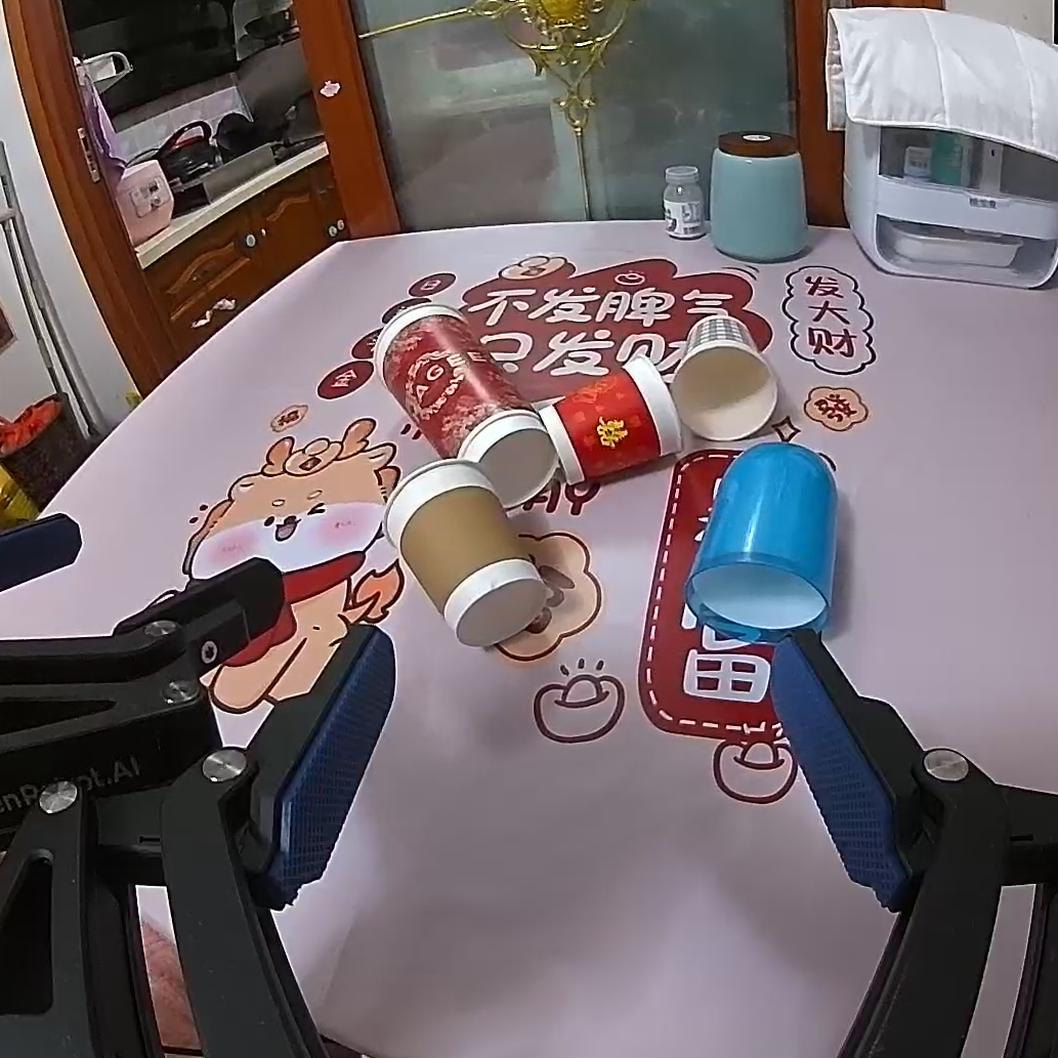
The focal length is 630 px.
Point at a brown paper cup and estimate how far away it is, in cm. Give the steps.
Position in the image: (463, 548)
Edge pixels: (417, 469), (511, 637)
Apparent size = √((511 - 417)² + (637 - 469)²) = 193 px
True size ≈ 10.3 cm
Depth = focal length · true size / apparent size = 630 · 10.3 / 193 = 33.6 cm
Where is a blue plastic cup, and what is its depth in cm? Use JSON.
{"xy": [768, 537], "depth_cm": 29.2}
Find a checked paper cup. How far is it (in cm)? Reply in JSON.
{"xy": [722, 382], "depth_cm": 41.8}
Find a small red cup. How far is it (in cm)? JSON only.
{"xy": [612, 428], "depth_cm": 38.4}
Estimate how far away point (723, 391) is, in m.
0.423
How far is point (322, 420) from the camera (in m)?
0.521
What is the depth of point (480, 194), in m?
0.875
